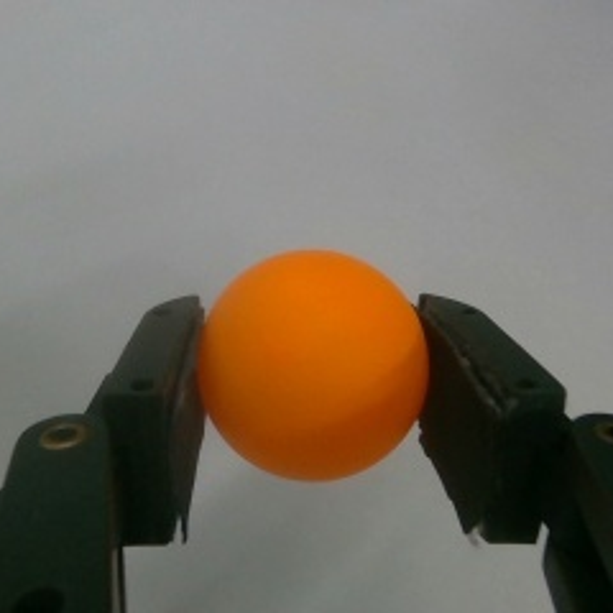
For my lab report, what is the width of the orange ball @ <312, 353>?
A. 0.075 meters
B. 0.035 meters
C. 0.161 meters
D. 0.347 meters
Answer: B
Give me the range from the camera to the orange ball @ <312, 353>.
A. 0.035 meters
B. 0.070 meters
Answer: B
